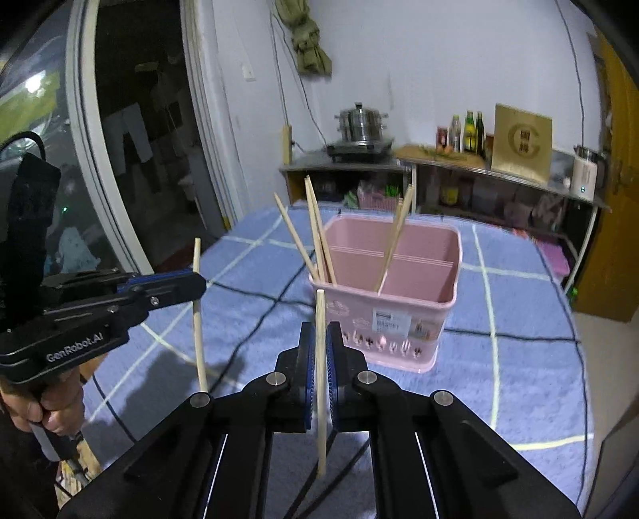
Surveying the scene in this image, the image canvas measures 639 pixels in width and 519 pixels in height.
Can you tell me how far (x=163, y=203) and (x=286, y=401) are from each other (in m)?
3.78

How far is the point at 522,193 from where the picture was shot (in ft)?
3.37

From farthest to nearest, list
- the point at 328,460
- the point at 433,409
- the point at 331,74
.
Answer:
1. the point at 331,74
2. the point at 328,460
3. the point at 433,409

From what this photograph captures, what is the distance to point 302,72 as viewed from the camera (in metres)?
1.25

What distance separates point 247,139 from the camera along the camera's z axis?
1.10 m

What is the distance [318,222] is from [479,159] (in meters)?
1.21

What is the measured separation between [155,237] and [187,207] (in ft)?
2.15

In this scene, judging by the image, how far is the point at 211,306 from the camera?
400 millimetres

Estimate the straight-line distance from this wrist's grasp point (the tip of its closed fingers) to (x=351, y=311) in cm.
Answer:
12.3

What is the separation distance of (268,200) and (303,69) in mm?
948

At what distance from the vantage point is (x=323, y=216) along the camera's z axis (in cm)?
59.9

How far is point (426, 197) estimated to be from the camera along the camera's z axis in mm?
1345

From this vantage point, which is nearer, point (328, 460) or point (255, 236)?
point (328, 460)

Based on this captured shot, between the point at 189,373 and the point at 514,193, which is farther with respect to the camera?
the point at 514,193

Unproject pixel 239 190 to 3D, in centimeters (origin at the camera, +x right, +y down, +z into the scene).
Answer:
(-41.2, -40.7, 120.4)

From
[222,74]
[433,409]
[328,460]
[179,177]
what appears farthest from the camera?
[179,177]

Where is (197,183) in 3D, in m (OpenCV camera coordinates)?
(-1.000, -0.702, 1.777)

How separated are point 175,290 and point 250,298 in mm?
277

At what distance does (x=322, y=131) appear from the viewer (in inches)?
61.98

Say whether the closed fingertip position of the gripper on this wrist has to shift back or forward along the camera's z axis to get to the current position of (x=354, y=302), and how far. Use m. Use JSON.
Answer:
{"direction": "forward", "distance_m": 0.107}

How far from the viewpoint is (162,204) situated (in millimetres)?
2961

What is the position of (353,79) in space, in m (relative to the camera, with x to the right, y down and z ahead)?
(0.230, -1.230, 1.241)

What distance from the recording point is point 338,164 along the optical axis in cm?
118.1

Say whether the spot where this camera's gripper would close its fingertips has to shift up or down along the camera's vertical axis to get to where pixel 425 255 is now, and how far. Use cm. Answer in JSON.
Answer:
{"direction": "up", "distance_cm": 5.2}

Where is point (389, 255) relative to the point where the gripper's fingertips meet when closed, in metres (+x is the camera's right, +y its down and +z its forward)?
(0.069, -0.049, 0.106)

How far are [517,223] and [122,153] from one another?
10.928ft
